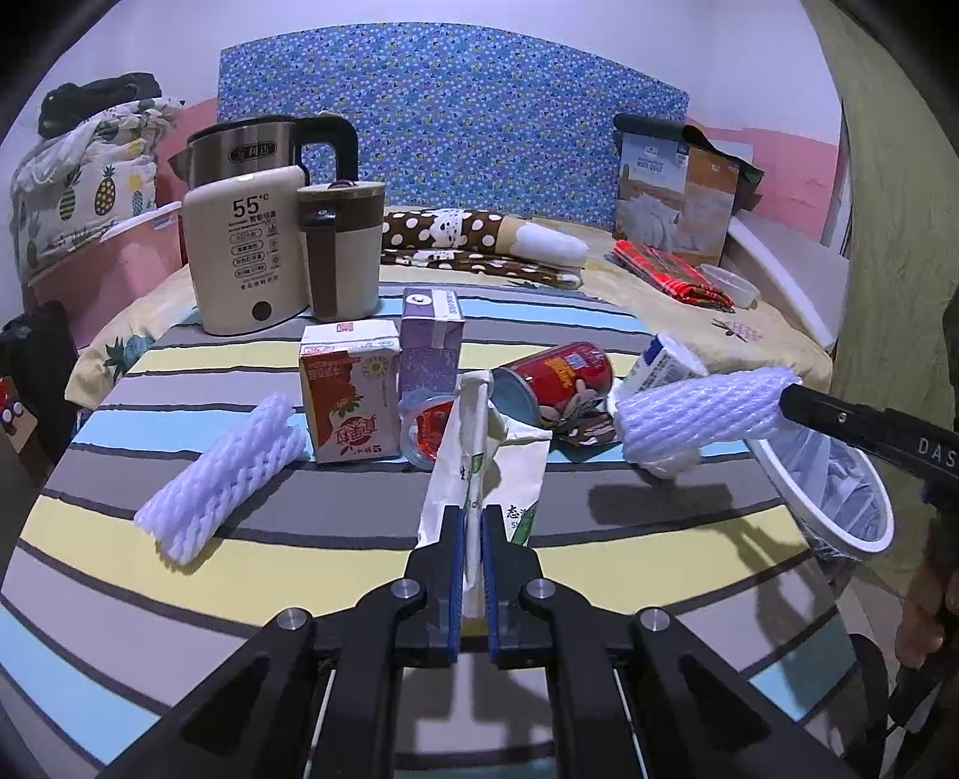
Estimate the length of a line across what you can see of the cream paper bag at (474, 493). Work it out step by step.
True span: about 4.4 cm
Opposite edges: (429, 481), (535, 510)
Span in pixels = sqrt((535 - 429)^2 + (510 - 481)^2) = 110 px
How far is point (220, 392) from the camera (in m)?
0.238
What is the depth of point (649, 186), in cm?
104.3
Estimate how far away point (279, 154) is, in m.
0.244
